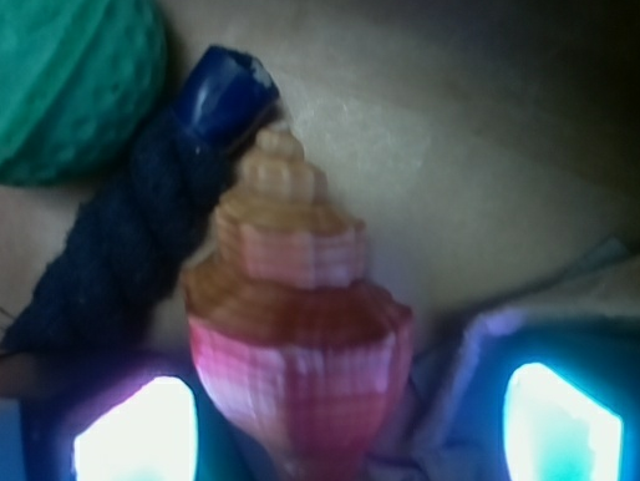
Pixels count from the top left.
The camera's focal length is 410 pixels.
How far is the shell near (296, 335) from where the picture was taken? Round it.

5 cm

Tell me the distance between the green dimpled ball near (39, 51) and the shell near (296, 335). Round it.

5 cm

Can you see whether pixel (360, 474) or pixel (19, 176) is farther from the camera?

pixel (360, 474)

